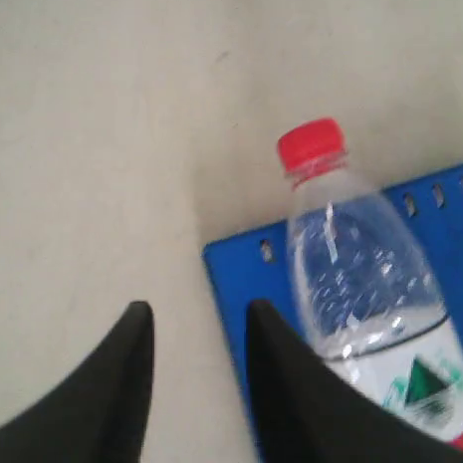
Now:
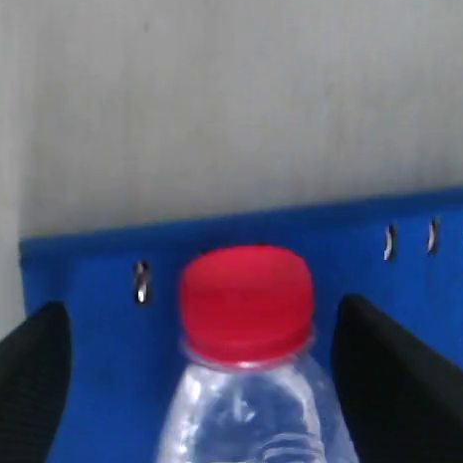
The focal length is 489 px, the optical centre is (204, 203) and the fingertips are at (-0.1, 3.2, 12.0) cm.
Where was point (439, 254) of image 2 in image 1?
[448, 207]
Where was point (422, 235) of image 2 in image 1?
[430, 197]
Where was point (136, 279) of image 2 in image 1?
[262, 250]
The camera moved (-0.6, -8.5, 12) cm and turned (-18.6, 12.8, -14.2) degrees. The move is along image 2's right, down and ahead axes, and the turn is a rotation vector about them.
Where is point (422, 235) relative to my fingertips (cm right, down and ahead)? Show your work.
In image 1: (430, 197)
Lens distortion: small
With the camera's turn undone = (430, 197) rotated by (18.6, -12.8, 14.2) degrees = (329, 82)
Disparity in y = 82 - 235 = -153 px
Pixels from centre = 82 - 203 = -121 px
Depth = (focal length * move down - pixels from centre * move ahead) / disparity = (489 * (-8.5) - (-121) * 12) / (-153) = (-4156.5 - (-1452)) / (-153) = -2704.5 / (-153) = 17.7 cm
Right of the camera = (x - centre x) * depth / focal length = (422 - 204) * 17.7 / 489 = 7.9 cm
Down from the camera = (y - centre y) * depth / focal length = (235 - 203) * 17.7 / 489 = 1.2 cm
From the fingertips = (right, down, depth) - fingertips = (7.9, 1.2, 17.7) - (-0.1, 3.2, 12.0) = (8.0, -2.0, 5.7) cm
Would the fingertips close on that exact spot? no
